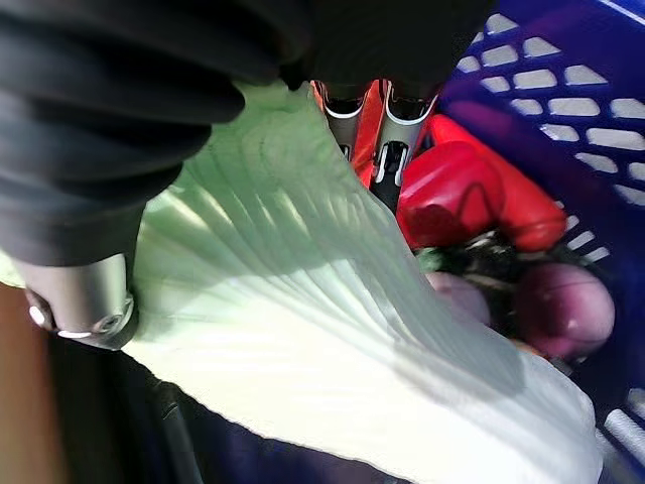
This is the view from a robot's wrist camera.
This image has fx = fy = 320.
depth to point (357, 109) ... 12.2 cm
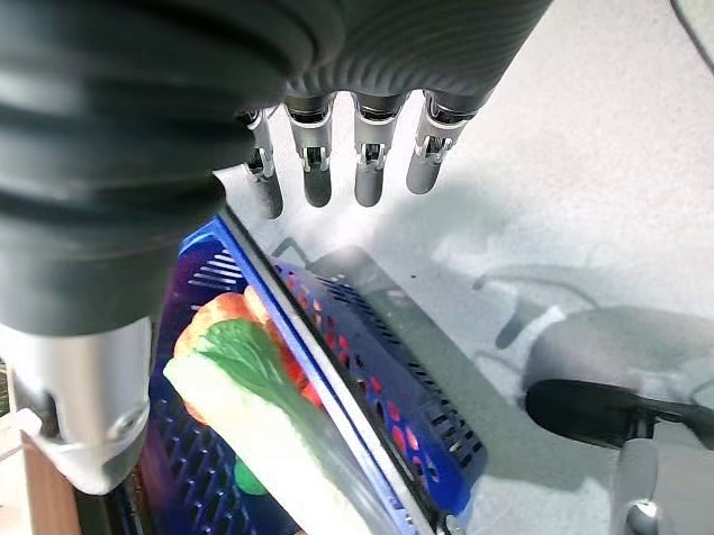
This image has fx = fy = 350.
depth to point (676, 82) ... 54.9 cm
